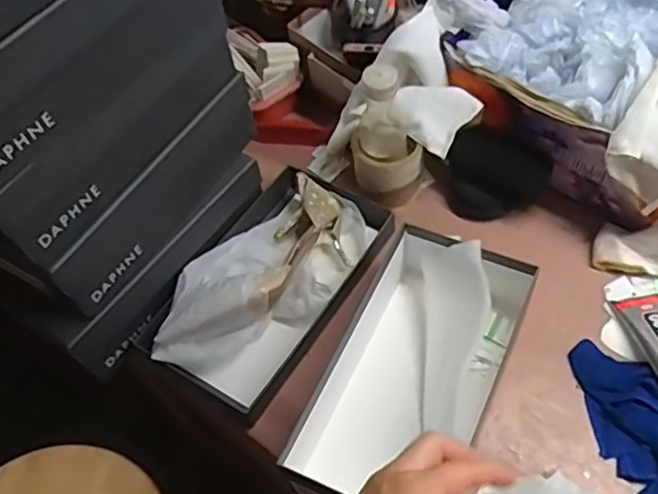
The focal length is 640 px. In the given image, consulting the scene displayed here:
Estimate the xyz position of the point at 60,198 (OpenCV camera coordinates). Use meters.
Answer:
(-0.236, -0.042, 0.587)

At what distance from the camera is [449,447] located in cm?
38.8

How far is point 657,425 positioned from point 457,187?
0.369 meters

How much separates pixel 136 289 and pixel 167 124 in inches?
7.25

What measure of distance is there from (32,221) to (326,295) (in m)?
0.303

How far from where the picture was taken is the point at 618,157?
0.662 metres

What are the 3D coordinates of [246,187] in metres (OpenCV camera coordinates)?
(-0.101, -0.072, 0.808)

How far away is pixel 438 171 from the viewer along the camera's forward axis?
2.829 feet

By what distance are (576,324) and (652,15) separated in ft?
1.260

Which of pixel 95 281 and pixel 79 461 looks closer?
pixel 95 281

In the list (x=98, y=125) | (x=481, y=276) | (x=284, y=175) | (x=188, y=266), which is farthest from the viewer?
(x=284, y=175)

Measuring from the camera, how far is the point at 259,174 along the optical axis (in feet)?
2.683

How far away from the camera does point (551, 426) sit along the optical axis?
645 millimetres

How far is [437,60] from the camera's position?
0.797 m

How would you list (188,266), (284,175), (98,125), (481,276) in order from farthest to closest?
(284,175), (188,266), (481,276), (98,125)

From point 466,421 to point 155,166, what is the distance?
39.8 cm

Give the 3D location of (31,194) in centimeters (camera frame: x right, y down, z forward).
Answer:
(-24.7, -4.3, 55.8)

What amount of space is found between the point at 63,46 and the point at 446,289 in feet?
1.373

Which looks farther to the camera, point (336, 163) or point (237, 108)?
point (336, 163)

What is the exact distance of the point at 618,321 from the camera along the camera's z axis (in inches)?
27.53

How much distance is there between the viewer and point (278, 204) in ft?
2.820

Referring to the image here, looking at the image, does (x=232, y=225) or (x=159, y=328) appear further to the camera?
(x=232, y=225)

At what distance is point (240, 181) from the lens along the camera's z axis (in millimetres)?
797
